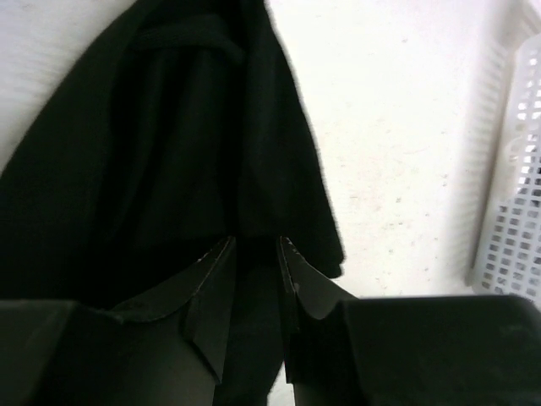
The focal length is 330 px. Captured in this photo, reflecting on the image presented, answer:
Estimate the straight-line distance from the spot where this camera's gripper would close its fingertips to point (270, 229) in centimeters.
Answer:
1.3

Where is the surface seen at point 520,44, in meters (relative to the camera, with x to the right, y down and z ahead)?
(0.273, -0.174, 0.349)

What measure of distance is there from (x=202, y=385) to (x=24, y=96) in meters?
0.102

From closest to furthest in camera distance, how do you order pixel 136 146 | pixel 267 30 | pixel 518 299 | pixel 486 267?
pixel 518 299 → pixel 136 146 → pixel 267 30 → pixel 486 267

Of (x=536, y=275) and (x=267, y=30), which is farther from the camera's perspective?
(x=536, y=275)

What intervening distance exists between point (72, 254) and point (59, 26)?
0.074 meters

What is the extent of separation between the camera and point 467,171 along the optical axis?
1.062ft

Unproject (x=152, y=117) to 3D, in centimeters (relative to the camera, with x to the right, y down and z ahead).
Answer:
(-4.2, -3.3, 12.2)

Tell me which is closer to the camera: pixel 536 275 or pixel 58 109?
pixel 58 109

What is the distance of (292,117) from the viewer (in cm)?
15.8

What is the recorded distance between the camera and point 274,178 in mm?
154

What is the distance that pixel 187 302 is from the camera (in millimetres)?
76

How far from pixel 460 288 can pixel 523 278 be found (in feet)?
0.207

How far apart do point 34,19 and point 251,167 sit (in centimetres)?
8.9

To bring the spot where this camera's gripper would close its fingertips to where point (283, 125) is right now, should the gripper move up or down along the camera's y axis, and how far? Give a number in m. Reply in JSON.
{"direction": "up", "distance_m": 0.055}

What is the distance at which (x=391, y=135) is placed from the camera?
232 mm

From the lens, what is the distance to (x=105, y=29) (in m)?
0.113

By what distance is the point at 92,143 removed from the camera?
0.109 meters

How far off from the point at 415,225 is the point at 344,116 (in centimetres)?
13.2

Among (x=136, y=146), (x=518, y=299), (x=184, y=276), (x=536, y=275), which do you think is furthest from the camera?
(x=536, y=275)

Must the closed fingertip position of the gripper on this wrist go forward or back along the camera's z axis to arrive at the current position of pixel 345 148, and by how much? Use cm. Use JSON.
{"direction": "forward", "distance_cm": 5.4}

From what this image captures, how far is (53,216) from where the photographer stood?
10.4cm

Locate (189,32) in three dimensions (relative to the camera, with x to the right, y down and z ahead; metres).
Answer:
(-0.028, -0.066, 0.124)

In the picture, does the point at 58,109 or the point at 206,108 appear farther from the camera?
the point at 206,108

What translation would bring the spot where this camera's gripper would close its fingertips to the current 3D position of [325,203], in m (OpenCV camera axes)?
(0.036, -0.019, 0.022)

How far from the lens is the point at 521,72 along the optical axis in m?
0.336

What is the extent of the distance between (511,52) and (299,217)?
0.340m
